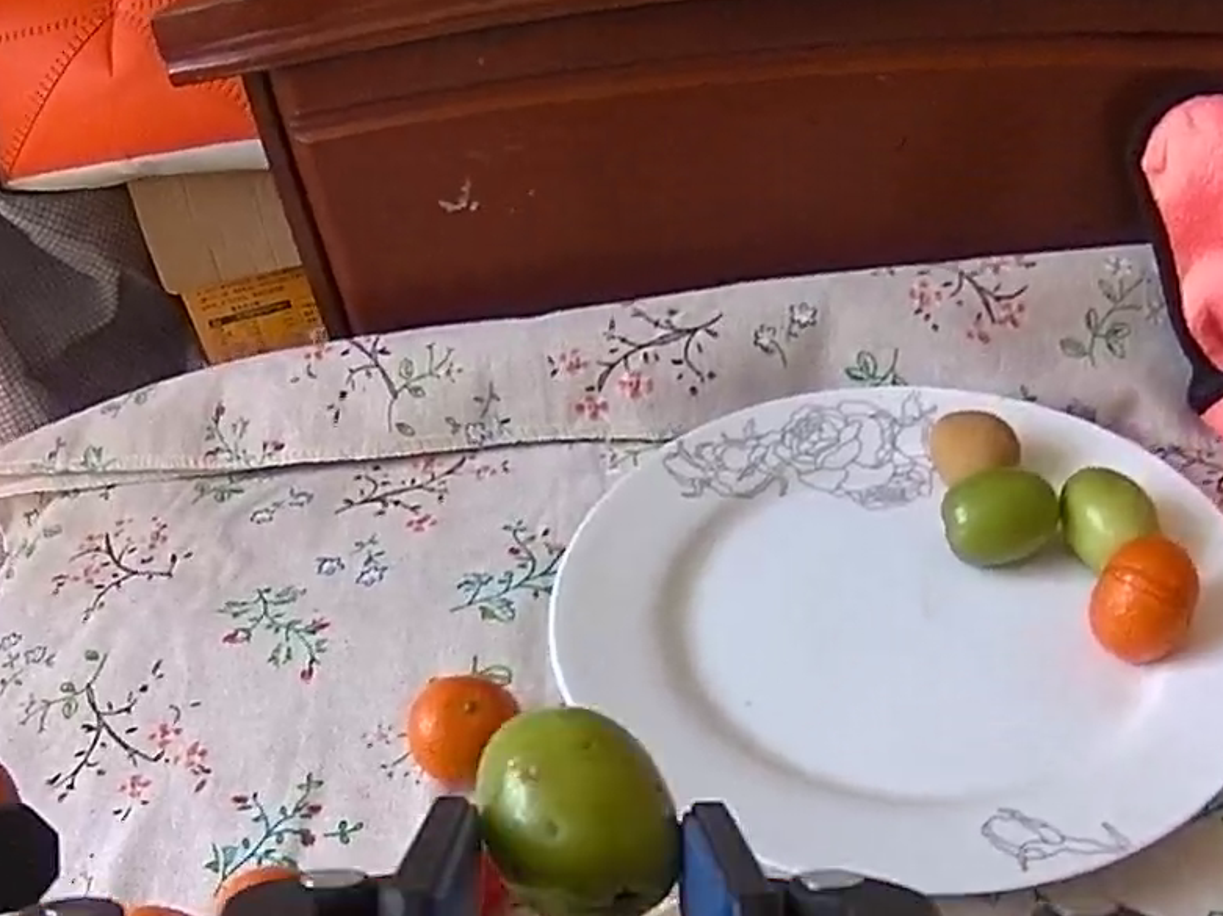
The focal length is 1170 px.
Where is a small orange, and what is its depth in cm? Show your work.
Pixel: (453, 719)
Edge pixels: (422, 771), (485, 676)
Size in the image = sqrt((485 - 422)^2 + (771 - 676)^2) = 114 px
Real size: about 3.0 cm
Distance from the camera = focal length * real size / size in the image = 1170 * 3.0 / 114 = 30.8 cm
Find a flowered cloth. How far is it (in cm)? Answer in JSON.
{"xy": [245, 556], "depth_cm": 40.6}
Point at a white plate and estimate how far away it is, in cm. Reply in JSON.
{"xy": [766, 606], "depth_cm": 33.1}
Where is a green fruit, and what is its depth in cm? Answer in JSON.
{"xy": [575, 804], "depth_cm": 13.8}
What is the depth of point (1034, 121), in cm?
36.1
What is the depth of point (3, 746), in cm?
35.1
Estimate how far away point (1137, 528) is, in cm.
30.0
